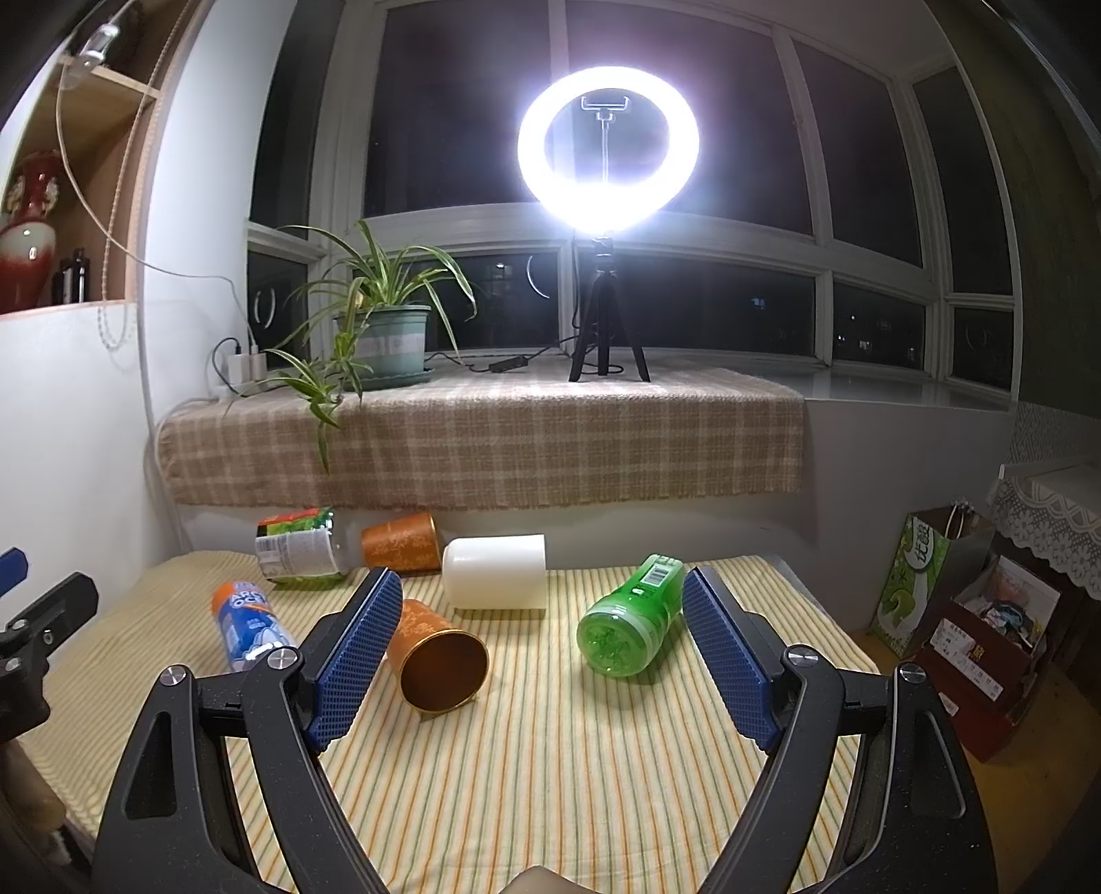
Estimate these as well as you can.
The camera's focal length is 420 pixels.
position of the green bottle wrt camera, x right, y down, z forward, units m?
0.058, 0.128, 0.290

